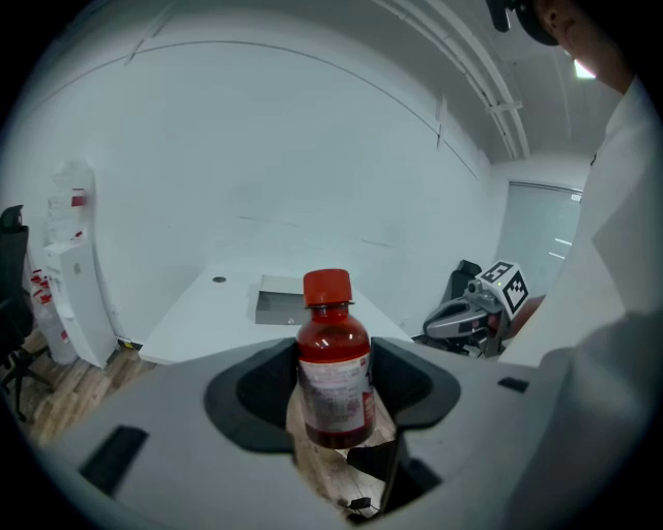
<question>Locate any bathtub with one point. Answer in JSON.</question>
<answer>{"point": null}</answer>
